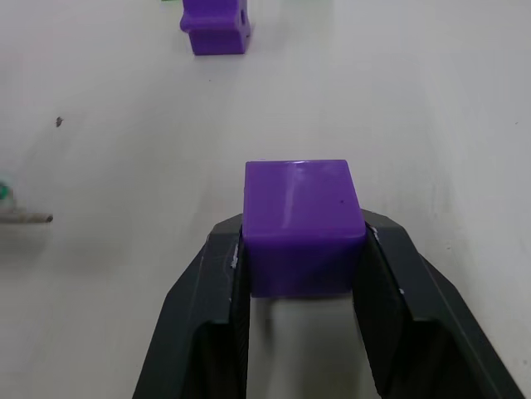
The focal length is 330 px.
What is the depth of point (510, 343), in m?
0.082
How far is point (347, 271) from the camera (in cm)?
8.2
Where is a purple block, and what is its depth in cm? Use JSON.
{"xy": [303, 224], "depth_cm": 7.8}
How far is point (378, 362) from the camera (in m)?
0.069
